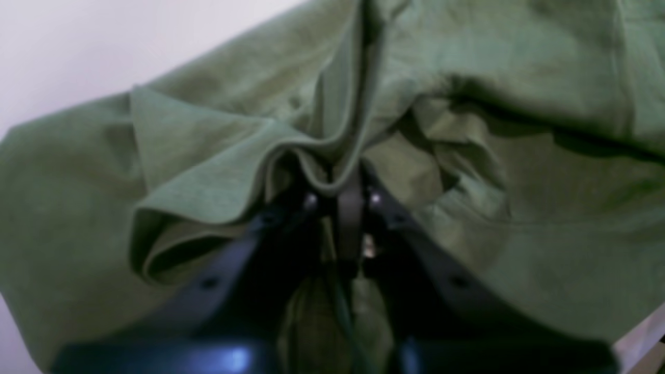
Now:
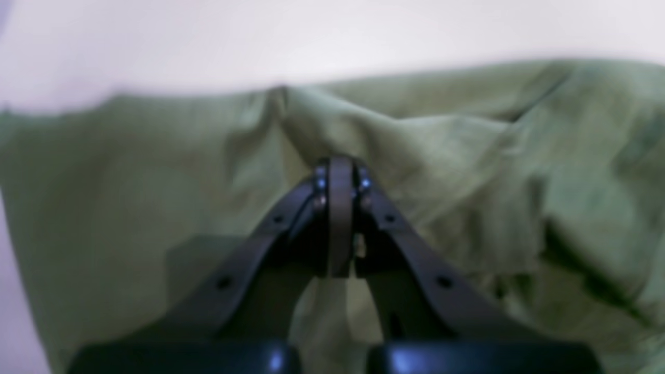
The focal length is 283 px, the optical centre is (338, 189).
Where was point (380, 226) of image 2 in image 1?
on the gripper
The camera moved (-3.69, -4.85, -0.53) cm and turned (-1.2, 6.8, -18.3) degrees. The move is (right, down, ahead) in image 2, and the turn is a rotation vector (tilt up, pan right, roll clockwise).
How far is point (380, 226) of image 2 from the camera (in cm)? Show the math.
Same point in image 1: it moves with the camera, so can't triangulate
Depth: about 8.1 cm
